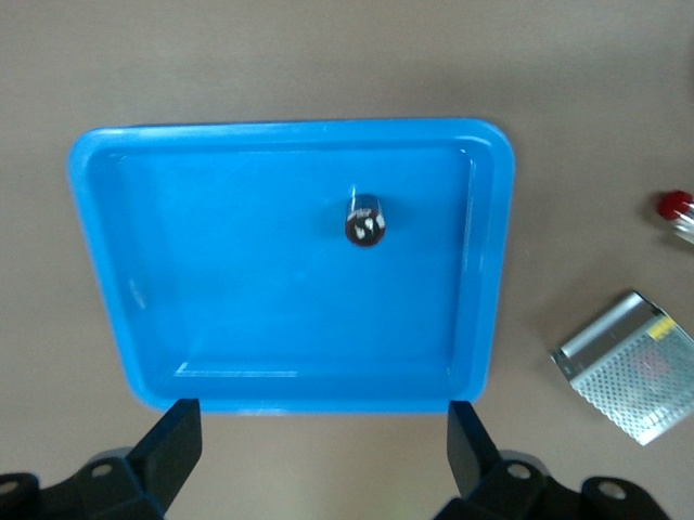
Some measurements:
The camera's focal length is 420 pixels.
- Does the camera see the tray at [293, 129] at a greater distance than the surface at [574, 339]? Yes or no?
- No
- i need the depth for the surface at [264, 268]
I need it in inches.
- The depth is 14.7 in.
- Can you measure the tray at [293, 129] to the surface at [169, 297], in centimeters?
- About 19.9 cm.
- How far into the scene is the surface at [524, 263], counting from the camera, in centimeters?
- I'd estimate 37.0 cm.
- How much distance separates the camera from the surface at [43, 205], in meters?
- I'd estimate 0.356 m.
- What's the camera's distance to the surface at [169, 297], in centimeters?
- 38.6 cm or so.
